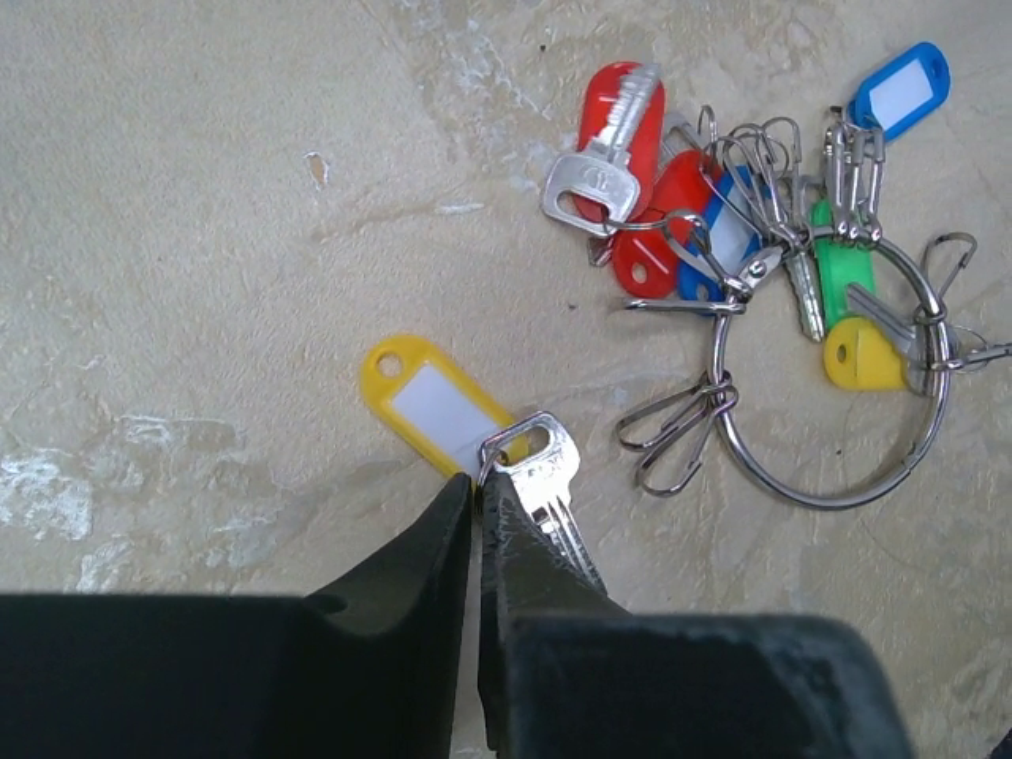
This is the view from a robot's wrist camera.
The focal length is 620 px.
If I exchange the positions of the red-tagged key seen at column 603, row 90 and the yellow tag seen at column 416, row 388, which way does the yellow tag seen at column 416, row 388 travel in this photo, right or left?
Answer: Right.
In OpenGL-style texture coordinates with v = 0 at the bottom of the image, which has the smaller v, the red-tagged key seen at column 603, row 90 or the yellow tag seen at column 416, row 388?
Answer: The yellow tag.
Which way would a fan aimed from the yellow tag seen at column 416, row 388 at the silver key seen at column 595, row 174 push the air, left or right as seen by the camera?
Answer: Right.
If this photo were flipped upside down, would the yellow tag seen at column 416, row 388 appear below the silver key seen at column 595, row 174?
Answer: No.
